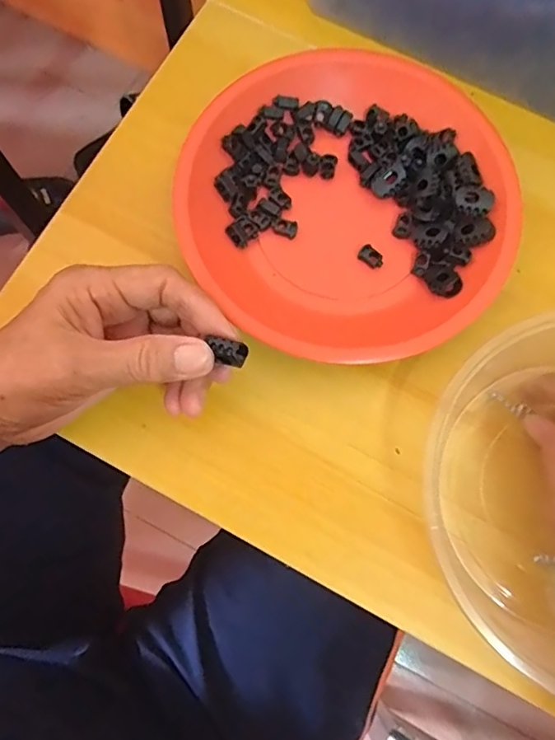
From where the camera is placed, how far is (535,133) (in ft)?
1.141

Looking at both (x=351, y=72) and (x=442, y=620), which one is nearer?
(x=442, y=620)

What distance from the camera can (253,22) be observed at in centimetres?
36.7

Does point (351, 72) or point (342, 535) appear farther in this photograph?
point (351, 72)

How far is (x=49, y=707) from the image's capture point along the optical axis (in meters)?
0.332

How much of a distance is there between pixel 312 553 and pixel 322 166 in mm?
230

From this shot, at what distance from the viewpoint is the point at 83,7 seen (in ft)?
2.807

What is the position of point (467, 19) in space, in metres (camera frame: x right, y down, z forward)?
(0.113, -0.208, 0.316)

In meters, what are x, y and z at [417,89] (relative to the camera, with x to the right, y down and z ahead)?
(0.086, -0.172, 0.326)

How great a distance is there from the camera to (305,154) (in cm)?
32.4

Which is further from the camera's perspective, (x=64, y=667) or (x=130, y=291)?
(x=64, y=667)

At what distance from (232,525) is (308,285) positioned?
146 millimetres

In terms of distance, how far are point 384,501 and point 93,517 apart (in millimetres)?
273

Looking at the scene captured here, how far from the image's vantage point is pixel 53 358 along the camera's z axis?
0.760 feet

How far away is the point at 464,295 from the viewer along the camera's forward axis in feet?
0.991

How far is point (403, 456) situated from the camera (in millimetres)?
302

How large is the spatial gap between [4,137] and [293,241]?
875 mm

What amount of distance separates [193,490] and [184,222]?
0.152 meters

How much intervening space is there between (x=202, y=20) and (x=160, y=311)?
0.220 m

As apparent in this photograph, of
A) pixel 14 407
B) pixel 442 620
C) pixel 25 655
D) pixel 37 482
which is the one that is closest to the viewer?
pixel 14 407

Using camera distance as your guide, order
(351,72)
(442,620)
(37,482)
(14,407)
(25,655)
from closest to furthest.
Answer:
(14,407) → (442,620) → (351,72) → (25,655) → (37,482)

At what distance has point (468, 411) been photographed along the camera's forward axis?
31.1 cm

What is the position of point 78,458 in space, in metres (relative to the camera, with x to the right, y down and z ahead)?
(-0.161, 0.072, 0.432)
